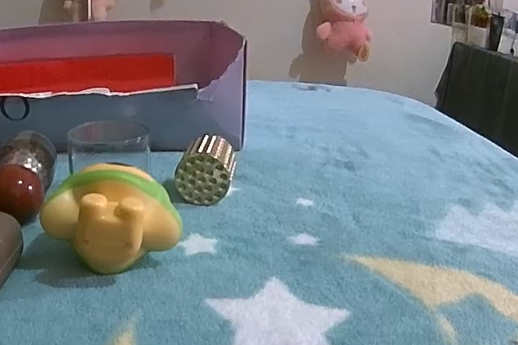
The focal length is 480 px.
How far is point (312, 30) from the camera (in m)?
1.330
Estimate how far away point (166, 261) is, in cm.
17.3
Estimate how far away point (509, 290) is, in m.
0.152
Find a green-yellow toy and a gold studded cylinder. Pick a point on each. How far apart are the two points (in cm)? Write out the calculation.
Green-yellow toy: at (118, 213), depth ≈ 14.7 cm
Gold studded cylinder: at (205, 171), depth ≈ 21.1 cm
Offset across the image ≈ 3.6 cm
Depth offset = 21.1 - 14.7 = 6.4 cm
Total distance = √(offset across the image² + depth offset²) = √(3.6² + 6.4²) = 7.3 cm
